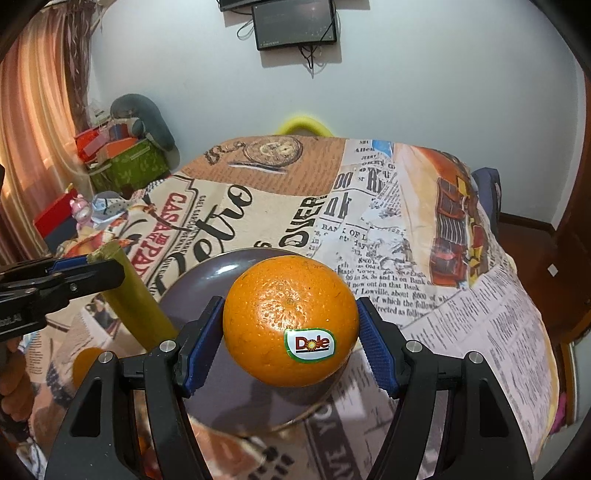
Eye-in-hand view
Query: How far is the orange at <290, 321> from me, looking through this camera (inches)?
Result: 3.3 inches
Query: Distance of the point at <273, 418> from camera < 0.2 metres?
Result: Yes
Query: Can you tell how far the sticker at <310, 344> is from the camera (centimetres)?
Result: 8.1 centimetres
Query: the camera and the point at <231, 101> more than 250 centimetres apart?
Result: No
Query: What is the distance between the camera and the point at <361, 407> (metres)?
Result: 0.141 metres
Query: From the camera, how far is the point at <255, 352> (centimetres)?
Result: 8.2 centimetres
